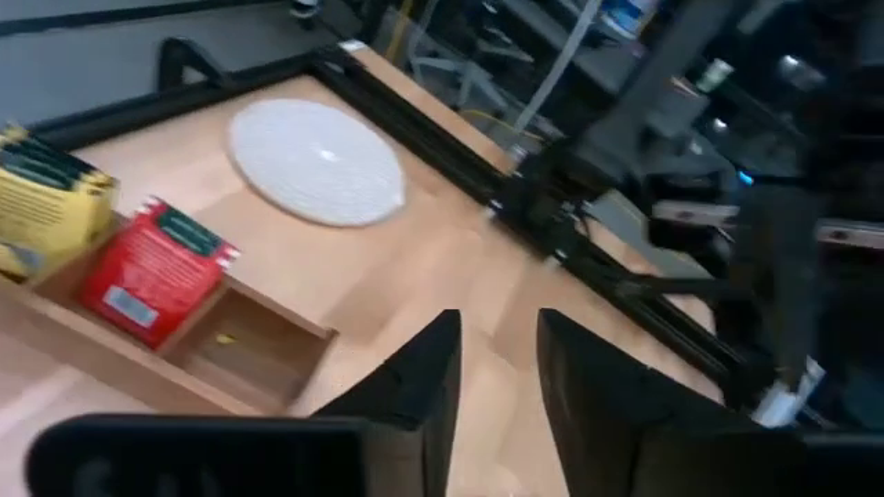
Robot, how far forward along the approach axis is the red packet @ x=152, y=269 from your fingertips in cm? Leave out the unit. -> 16.2
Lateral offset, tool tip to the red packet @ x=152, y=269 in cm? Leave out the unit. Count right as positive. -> -19.6
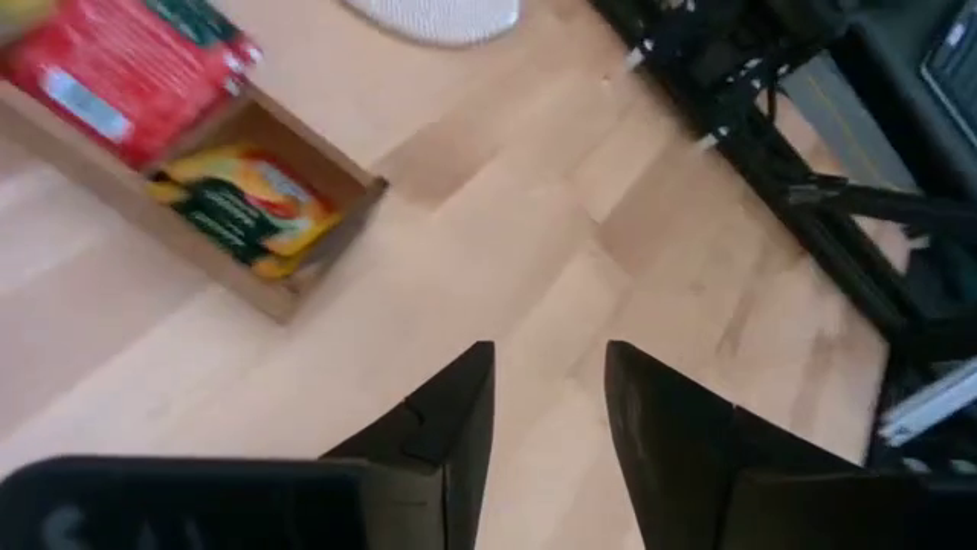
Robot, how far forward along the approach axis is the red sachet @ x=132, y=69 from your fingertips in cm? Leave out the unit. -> 13.6
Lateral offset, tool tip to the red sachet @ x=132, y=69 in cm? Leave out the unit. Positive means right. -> -16.9
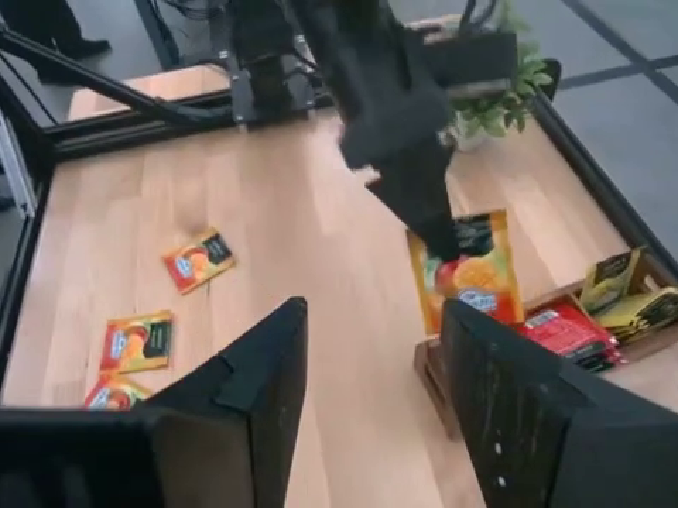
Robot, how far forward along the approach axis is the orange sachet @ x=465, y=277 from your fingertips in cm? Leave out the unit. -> 18.6
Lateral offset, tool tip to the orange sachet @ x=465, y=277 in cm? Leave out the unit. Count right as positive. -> 7.7
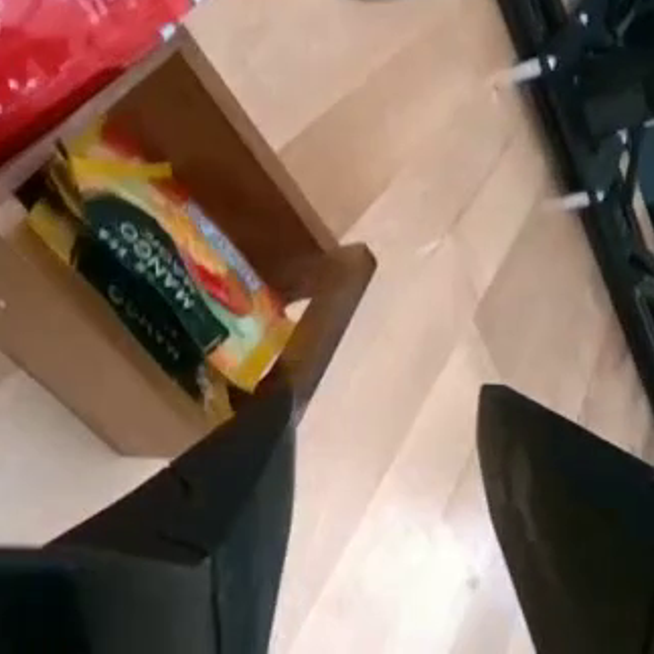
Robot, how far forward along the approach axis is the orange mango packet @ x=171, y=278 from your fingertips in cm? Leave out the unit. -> 4.1
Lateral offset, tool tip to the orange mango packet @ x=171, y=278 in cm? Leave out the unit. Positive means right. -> -4.1
